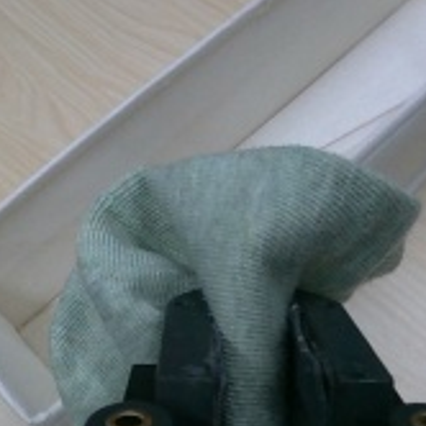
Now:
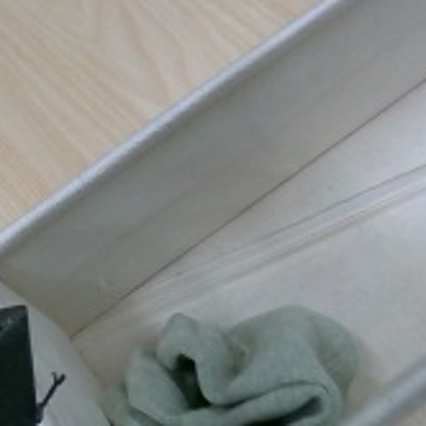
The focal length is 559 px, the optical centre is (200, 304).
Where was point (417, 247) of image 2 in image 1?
hidden
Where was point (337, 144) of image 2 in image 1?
hidden
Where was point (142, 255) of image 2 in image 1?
[58, 264]
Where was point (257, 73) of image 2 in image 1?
[104, 136]
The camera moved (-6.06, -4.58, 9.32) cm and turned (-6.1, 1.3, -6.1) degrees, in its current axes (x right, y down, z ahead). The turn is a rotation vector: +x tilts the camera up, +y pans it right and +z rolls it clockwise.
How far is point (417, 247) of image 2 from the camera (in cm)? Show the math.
Same point in image 1: hidden, so can't triangulate
Estimated depth ≈ 24.4 cm
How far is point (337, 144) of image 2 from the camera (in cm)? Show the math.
Same point in image 1: hidden, so can't triangulate
Estimated depth ≈ 25.9 cm
